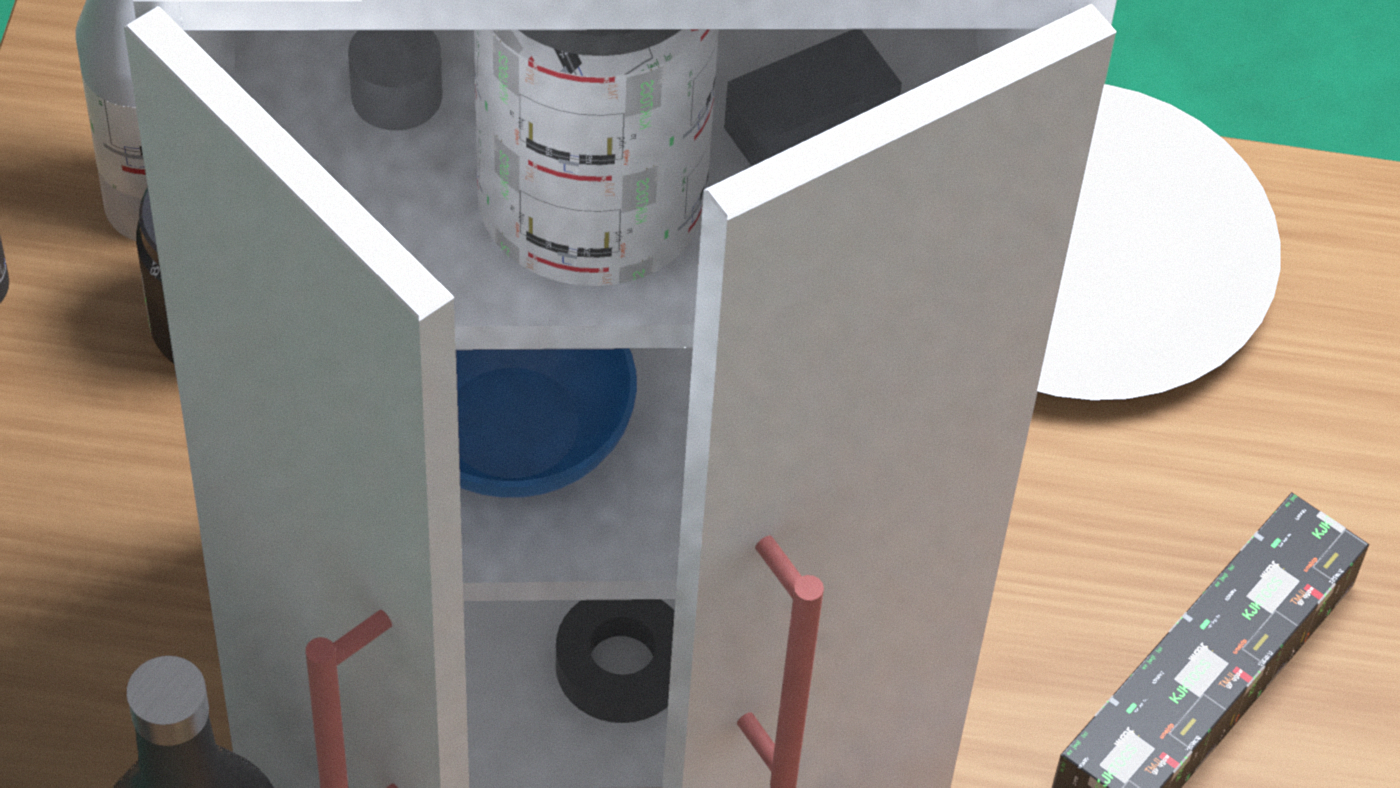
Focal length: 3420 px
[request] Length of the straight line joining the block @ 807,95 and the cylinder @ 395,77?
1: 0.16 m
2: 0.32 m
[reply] 1: 0.16 m
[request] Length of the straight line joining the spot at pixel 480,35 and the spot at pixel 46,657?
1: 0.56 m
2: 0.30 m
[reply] 1: 0.56 m
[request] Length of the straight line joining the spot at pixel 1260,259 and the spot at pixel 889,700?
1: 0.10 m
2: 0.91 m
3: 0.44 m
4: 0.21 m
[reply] 3: 0.44 m
